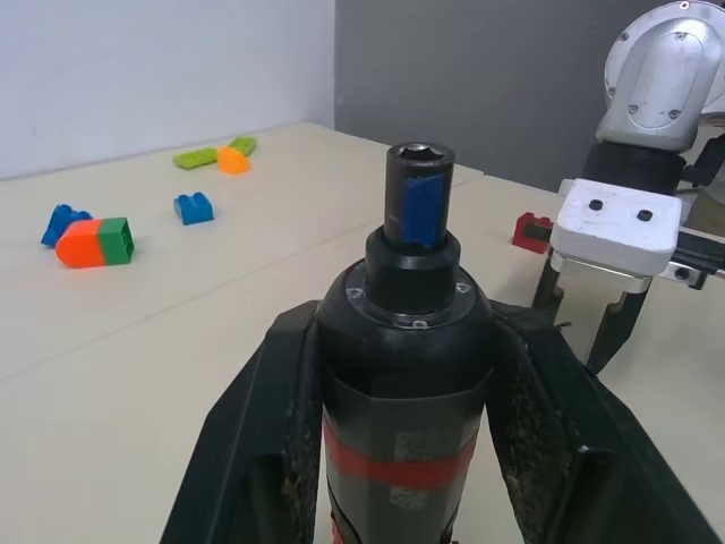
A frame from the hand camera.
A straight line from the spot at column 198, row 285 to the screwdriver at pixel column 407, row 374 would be 309 mm long.
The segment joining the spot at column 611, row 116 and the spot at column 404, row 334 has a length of 226 mm.
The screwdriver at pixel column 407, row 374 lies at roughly 71 mm from the camera.
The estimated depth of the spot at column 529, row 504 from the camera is 69 mm.
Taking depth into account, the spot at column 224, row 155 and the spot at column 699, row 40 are 502 mm apart.
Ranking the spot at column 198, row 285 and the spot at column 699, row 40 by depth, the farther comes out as the spot at column 198, row 285.
